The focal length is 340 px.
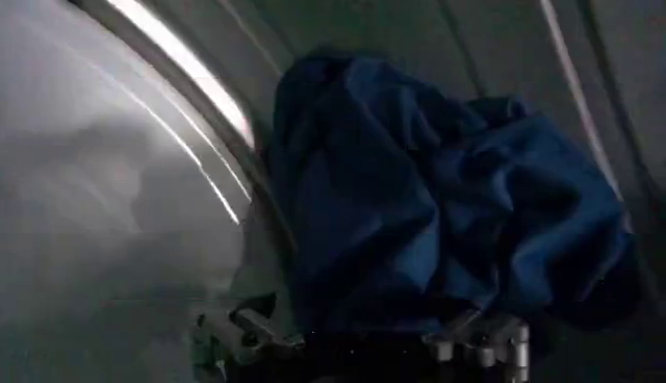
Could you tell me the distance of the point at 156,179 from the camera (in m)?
0.17

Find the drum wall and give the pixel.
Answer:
(104, 209)

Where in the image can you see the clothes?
(437,209)

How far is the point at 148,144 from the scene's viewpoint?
16.3 centimetres
